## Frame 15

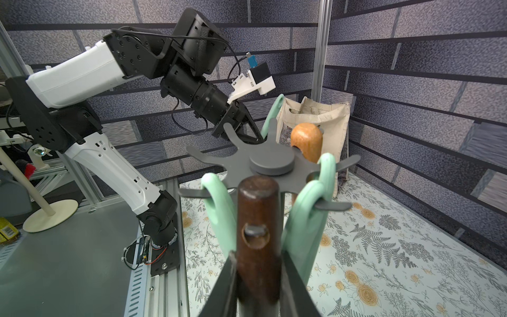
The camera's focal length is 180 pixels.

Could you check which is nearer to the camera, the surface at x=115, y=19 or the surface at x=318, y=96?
The surface at x=115, y=19

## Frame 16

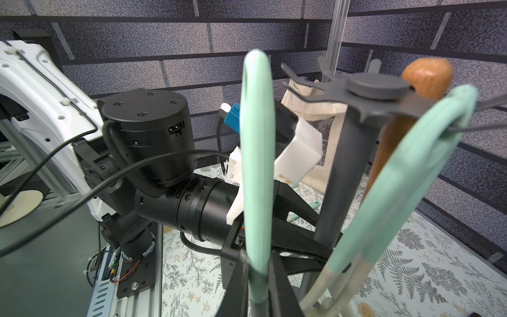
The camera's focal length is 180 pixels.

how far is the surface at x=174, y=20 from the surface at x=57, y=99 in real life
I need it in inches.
15.4 inches

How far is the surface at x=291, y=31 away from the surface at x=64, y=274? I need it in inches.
35.5 inches

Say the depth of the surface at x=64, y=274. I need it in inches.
15.8 inches

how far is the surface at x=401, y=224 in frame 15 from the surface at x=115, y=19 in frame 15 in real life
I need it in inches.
40.1 inches

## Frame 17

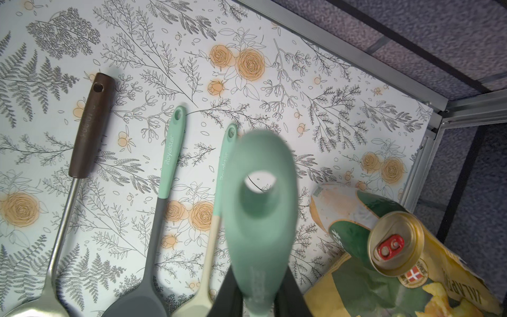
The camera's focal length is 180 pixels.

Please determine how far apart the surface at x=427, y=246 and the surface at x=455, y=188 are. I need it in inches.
8.3 inches

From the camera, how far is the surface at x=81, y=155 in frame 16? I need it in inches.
8.0 inches

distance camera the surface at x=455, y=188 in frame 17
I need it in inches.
11.7 inches

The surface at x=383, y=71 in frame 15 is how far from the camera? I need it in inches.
24.0 inches

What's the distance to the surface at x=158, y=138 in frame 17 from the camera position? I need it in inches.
9.1 inches

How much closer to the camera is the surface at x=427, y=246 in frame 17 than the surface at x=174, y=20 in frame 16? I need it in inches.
12.3 inches

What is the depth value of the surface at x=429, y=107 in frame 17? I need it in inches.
11.4 inches

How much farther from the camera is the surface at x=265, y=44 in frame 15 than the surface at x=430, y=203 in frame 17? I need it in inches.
15.4 inches

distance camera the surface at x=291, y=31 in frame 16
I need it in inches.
24.8 inches

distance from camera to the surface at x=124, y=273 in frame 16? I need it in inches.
15.6 inches

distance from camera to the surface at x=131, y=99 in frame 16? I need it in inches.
5.7 inches

